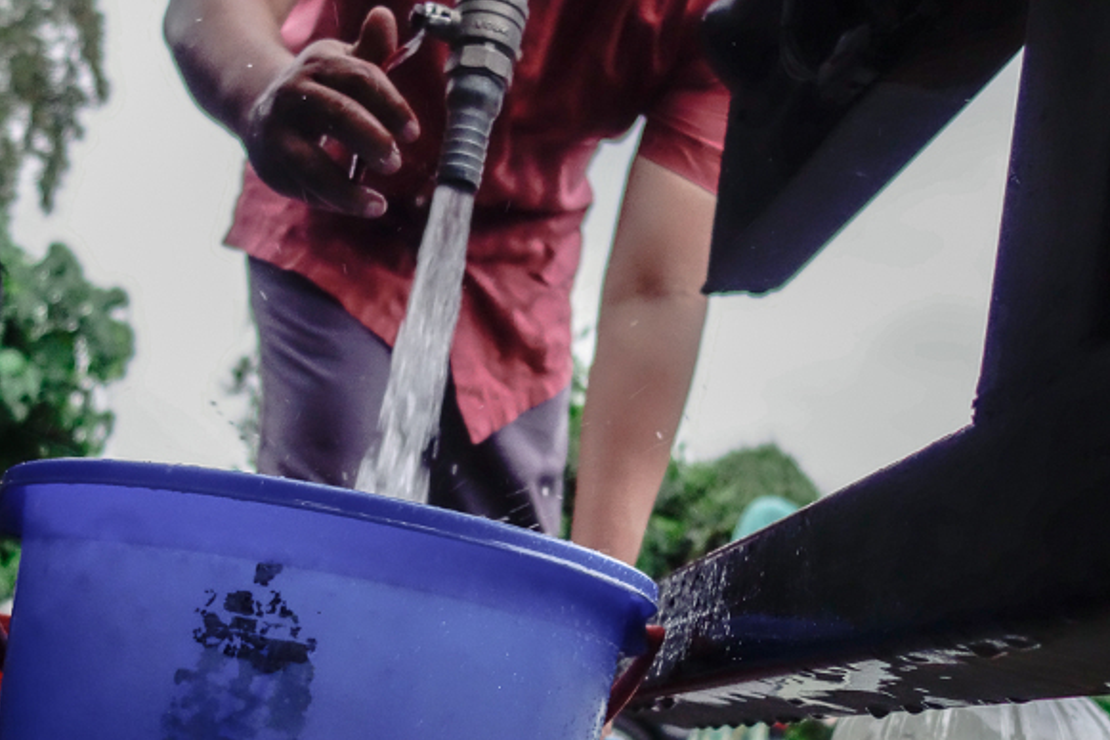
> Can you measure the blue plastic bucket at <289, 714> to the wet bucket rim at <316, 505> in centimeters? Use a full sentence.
The distance separating the blue plastic bucket at <289, 714> and the wet bucket rim at <316, 505> is roughly 8.8 cm.
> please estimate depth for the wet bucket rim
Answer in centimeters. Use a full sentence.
The scene depth at the wet bucket rim is 58.0 cm.
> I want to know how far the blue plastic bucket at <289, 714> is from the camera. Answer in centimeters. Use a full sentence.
The blue plastic bucket at <289, 714> appears at a camera distance of 58.0 cm.
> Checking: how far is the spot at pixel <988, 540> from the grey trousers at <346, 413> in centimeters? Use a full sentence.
A straight line from the spot at pixel <988, 540> to the grey trousers at <346, 413> would be 71.8 cm long.
